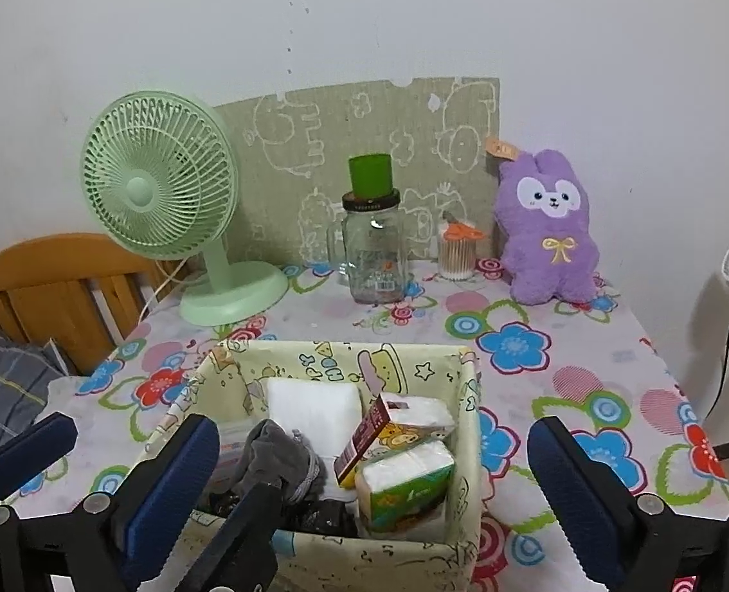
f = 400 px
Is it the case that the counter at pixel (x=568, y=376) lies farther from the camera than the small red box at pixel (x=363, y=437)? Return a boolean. True
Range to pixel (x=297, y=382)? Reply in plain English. The image puts pixel (x=297, y=382) at a depth of 283 millimeters.
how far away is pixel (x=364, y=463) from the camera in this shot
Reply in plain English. The range from the camera to pixel (x=364, y=463) is 209 millimeters.
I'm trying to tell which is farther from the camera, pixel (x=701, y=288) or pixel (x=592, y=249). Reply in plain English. Between pixel (x=701, y=288) and pixel (x=592, y=249), the one lying at greater depth is pixel (x=701, y=288).
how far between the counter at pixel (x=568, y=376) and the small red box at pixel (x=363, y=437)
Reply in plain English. The counter at pixel (x=568, y=376) and the small red box at pixel (x=363, y=437) are 247 millimeters apart.
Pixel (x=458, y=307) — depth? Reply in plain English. Pixel (x=458, y=307) is at a depth of 493 millimeters.
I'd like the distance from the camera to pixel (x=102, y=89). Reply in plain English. The image puts pixel (x=102, y=89) at a depth of 539 millimeters.
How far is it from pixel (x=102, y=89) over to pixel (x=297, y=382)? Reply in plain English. The straight-line distance between pixel (x=102, y=89) and pixel (x=297, y=382) is 676 millimeters.
